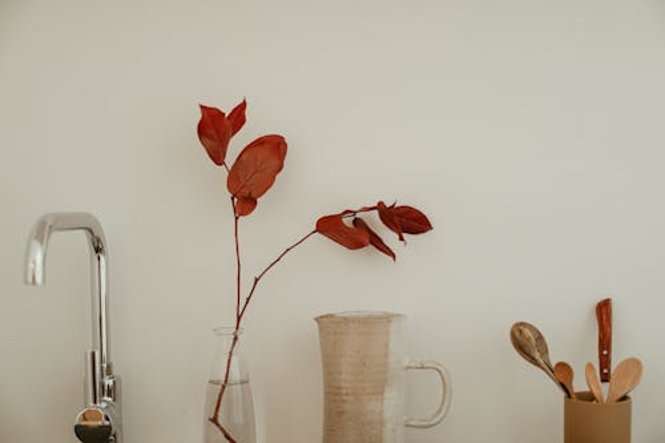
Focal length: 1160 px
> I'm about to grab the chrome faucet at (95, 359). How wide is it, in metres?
0.111 metres
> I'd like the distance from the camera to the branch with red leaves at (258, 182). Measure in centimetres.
146.9 centimetres
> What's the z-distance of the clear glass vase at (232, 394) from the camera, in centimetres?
143.6 centimetres
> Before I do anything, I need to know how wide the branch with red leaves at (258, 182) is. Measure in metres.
0.313 metres
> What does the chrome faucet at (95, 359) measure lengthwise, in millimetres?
295 millimetres
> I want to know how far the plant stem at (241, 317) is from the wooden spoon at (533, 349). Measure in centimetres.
37.7 centimetres
